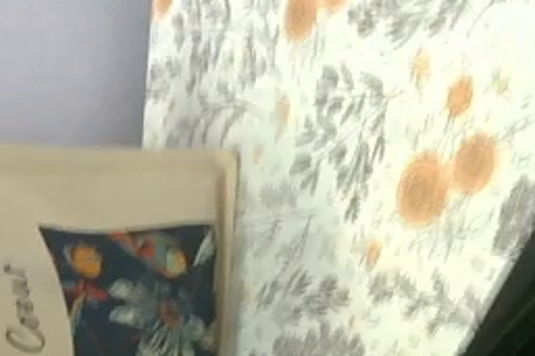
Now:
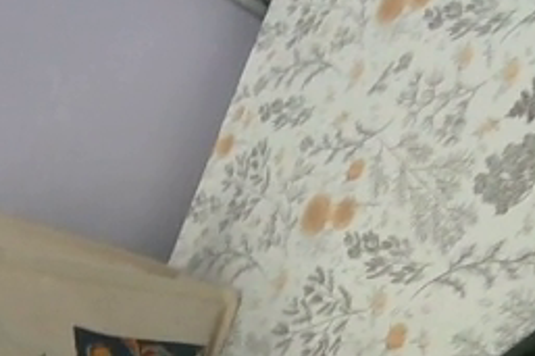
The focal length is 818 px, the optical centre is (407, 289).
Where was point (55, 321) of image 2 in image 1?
[11, 224]
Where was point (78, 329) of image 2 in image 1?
[45, 230]
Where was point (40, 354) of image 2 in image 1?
[3, 266]
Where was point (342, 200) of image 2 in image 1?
out of view
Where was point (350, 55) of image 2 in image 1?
out of view
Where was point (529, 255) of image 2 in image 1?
out of view
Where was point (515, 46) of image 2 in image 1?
out of view
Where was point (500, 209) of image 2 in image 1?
out of view
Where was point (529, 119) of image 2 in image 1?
out of view
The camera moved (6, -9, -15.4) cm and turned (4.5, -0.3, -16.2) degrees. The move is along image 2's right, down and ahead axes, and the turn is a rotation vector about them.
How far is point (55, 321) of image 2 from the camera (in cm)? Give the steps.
Match in image 1: (11, 224)
Lens distortion: small
With the camera's turn undone = (11, 224) rotated by (-4.5, 0.3, 16.2) degrees = (44, 182)
Disparity in y = 182 − 321 = -139 px
Pixels from centre = 182 − 289 = -107 px
Depth = (focal length × move down − pixels from centre × move ahead) ÷ disparity = (818 × (-9) − (-107) × (-15.4)) ÷ (-139) = (-7362 − 1647.8) ÷ (-139) = -9009.8 ÷ (-139) = 64.8 cm
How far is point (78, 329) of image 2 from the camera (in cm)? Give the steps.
Match in image 1: (45, 230)
Lens distortion: small
With the camera's turn undone = (45, 230) rotated by (-4.5, 0.3, 16.2) degrees = (74, 197)
Disparity in y = 197 − 329 = -132 px
Pixels from centre = 197 − 289 = -92 px
Depth = (focal length × move down − pixels from centre × move ahead) ÷ disparity = (818 × (-9) − (-92) × (-15.4)) ÷ (-132) = (-7362 − 1416.8) ÷ (-132) = -8778.8 ÷ (-132) = 66.5 cm
